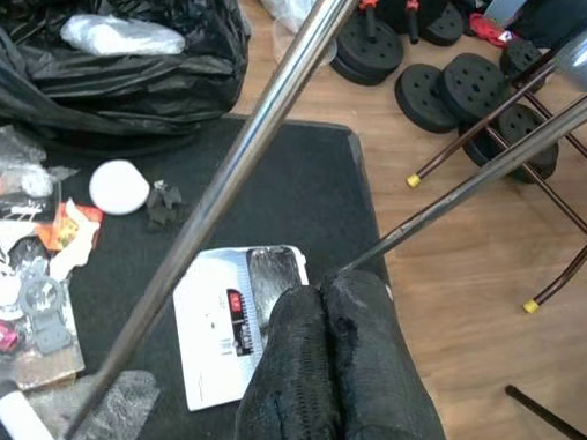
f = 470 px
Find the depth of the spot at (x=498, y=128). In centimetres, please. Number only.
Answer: 118.9
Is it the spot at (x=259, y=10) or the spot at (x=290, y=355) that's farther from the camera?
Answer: spot at (x=259, y=10)
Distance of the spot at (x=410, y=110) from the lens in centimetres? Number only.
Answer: 120.3
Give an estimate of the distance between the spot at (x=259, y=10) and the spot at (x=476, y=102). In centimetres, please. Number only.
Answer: 62.0
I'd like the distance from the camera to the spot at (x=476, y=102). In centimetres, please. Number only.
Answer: 123.5
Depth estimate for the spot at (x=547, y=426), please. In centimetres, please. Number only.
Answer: 99.3
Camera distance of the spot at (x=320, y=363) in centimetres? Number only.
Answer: 7.1
